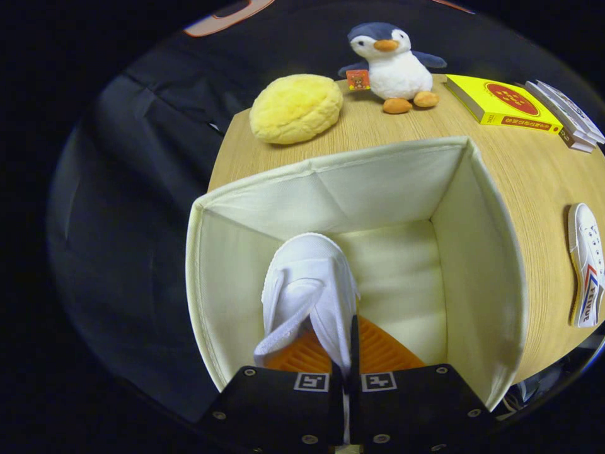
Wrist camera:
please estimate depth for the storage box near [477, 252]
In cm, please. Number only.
10.0
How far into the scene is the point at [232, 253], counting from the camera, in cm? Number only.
17.4
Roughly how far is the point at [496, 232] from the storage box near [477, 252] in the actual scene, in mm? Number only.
35
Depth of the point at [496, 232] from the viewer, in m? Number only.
0.073
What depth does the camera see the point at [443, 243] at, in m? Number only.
0.181
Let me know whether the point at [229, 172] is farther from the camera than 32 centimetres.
Yes
